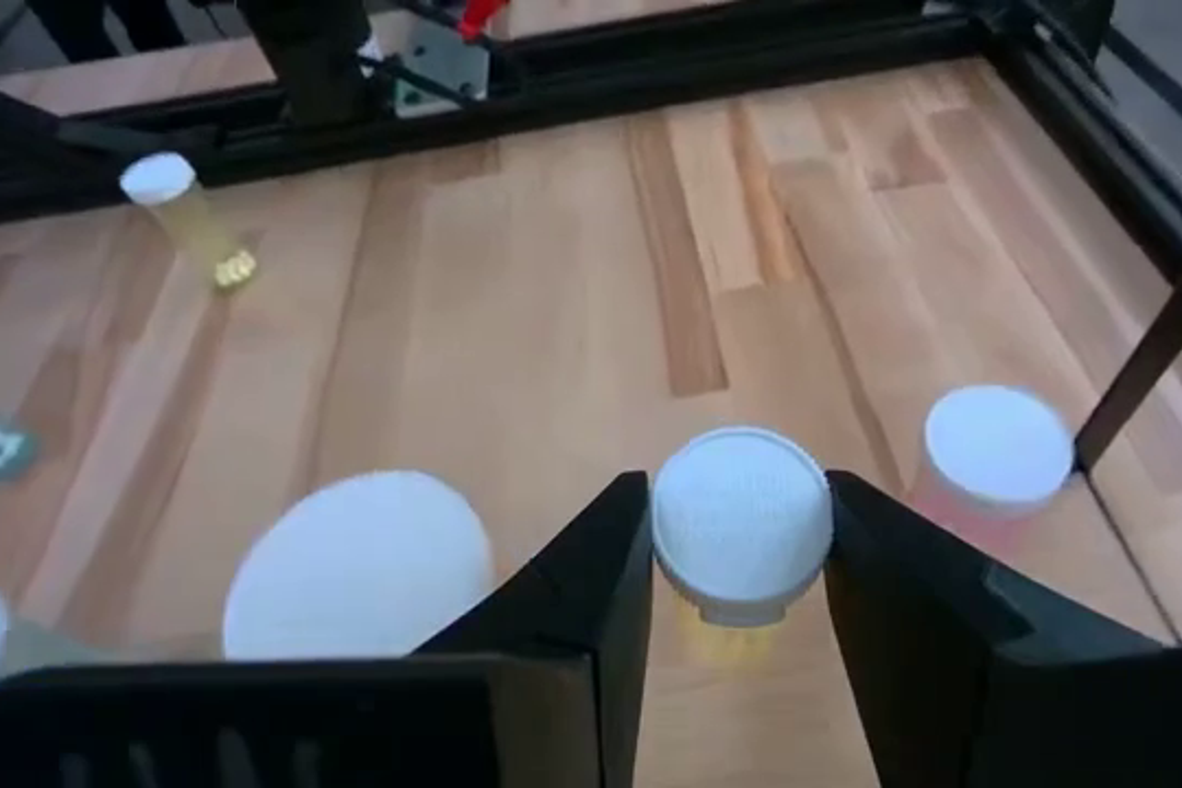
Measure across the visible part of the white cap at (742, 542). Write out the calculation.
Actual span ≈ 2.7 cm
Endpoints: (742, 427), (742, 624)
Span in the image = 624 - 427 = 197 px
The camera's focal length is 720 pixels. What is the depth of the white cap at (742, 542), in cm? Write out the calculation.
Distance from the camera = focal length * actual span / span in the image = 720 * 2.7 / 197 = 9.9 cm
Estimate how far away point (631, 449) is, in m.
0.265
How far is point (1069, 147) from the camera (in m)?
0.339
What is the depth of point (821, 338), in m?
0.288
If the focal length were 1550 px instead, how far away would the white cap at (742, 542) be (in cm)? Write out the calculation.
Distance from the camera = focal length * actual span / span in the image = 1550 * 2.7 / 197 = 21.2 cm
